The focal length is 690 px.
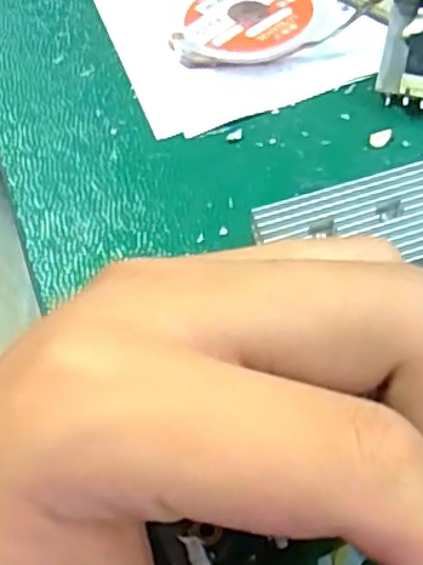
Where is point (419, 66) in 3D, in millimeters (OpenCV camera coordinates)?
(66, -69, 220)

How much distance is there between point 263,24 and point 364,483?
7.48 inches

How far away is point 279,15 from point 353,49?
1.12 inches

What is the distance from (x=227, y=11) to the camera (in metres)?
0.247

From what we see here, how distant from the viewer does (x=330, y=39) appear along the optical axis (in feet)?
0.788

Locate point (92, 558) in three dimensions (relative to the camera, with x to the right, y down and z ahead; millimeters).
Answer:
(-18, 41, 103)

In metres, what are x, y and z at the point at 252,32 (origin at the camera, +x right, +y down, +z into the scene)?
(0.014, -0.083, 0.237)

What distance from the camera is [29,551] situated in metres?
0.099

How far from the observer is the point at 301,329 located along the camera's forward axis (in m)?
0.103

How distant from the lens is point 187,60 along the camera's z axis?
243 millimetres

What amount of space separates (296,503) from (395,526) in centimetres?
1.3

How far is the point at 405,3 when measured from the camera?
221 mm

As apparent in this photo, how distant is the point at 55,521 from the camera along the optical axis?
0.097m

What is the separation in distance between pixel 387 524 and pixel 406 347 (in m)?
0.027

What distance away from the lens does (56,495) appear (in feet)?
0.309

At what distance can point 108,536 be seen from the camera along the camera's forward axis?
0.340 ft

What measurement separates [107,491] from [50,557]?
0.056ft
